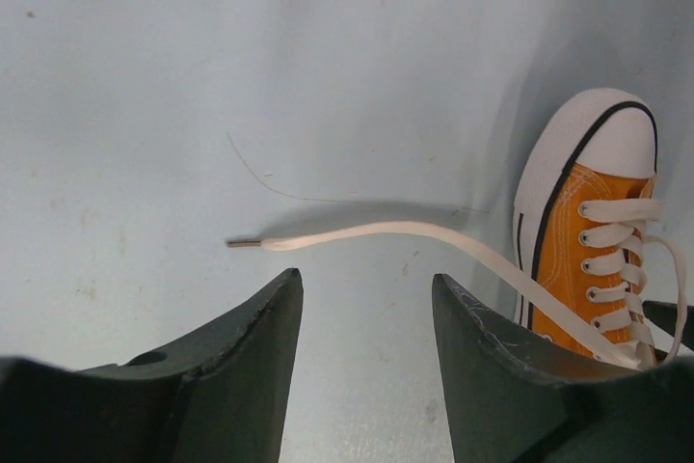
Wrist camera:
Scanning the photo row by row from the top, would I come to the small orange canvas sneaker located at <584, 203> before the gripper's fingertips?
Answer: Yes.
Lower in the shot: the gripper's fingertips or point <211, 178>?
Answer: In the shot, the gripper's fingertips appear lower than point <211, 178>.
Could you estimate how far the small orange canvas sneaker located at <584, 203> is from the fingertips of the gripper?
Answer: 15.0 cm, roughly.
